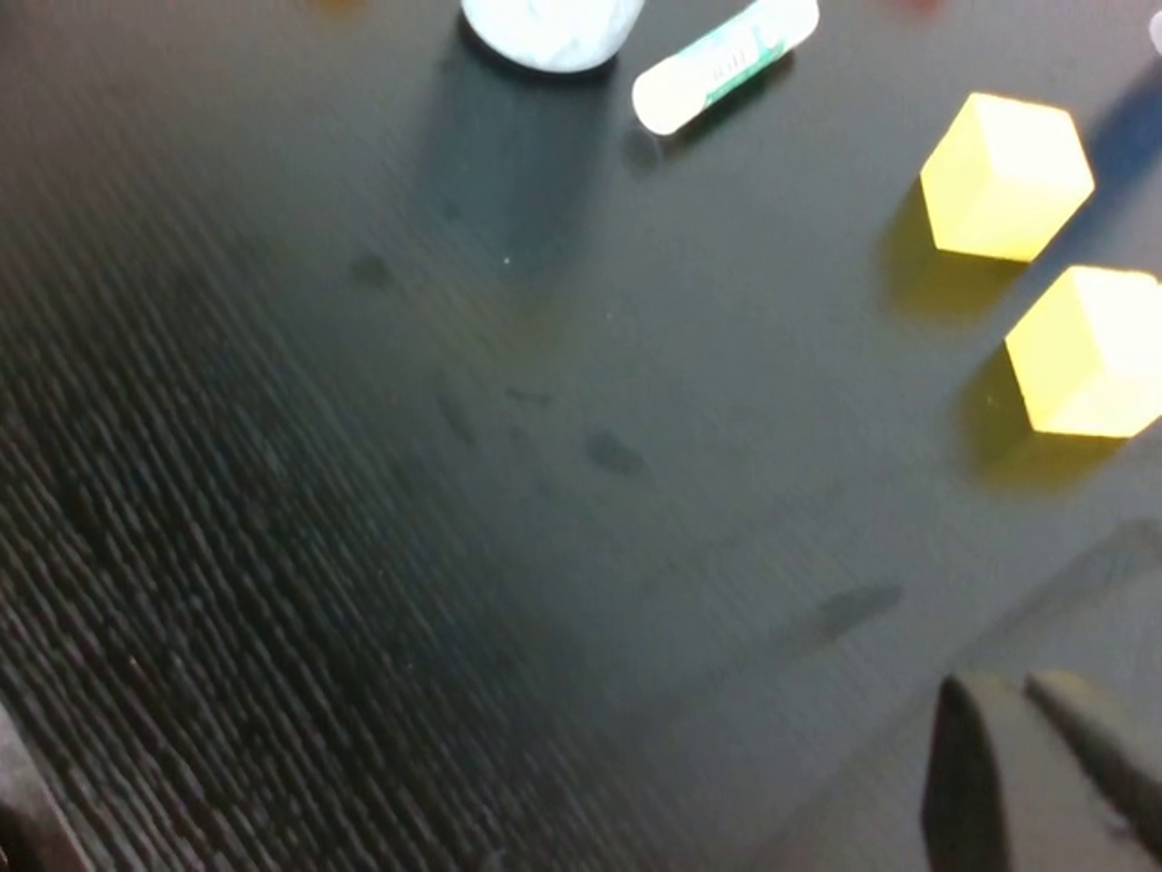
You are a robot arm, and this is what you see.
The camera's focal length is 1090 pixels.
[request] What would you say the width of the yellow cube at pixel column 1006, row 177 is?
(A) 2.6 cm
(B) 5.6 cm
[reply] B
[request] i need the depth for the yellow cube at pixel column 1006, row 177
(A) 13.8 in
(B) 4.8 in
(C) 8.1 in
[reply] A
